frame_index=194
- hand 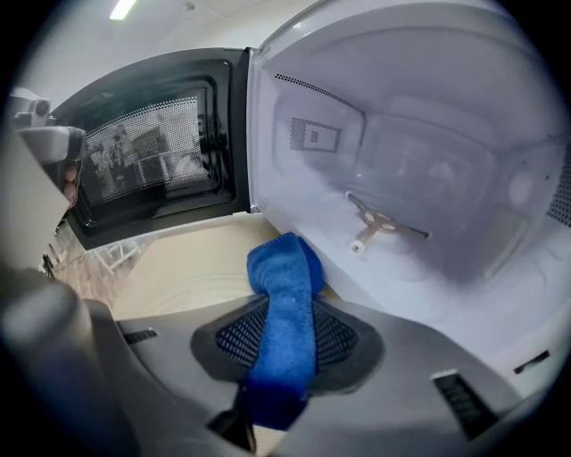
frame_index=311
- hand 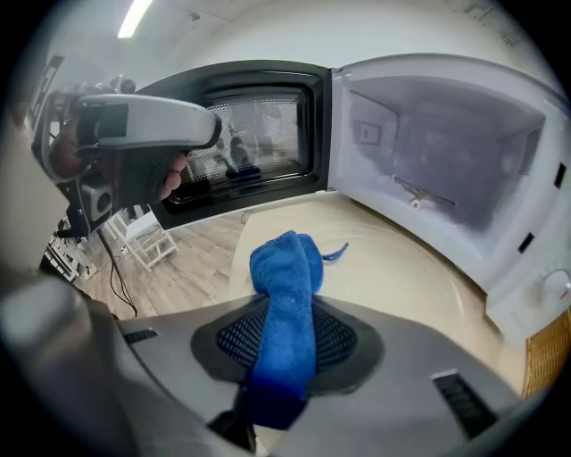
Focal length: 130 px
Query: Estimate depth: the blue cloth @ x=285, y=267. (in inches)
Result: About 4.2 inches.
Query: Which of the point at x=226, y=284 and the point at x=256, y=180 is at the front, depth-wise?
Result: The point at x=256, y=180.
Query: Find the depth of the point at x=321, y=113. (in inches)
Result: About 7.3 inches.
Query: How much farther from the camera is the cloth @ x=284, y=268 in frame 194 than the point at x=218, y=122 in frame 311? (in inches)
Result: 1.6 inches.
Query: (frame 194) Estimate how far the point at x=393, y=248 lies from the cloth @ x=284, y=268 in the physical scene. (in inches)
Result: About 5.6 inches.
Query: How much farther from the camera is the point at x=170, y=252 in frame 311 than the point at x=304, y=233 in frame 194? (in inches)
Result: 45.5 inches.
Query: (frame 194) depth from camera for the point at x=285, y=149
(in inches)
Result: About 8.3 inches.
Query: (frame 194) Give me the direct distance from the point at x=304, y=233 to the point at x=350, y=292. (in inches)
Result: About 2.8 inches.
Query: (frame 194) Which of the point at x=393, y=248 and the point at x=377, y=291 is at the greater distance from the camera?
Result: The point at x=393, y=248.
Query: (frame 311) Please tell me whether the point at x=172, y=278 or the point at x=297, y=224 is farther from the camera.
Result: The point at x=172, y=278.
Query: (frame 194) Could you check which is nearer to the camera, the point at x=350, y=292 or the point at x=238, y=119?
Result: The point at x=350, y=292.
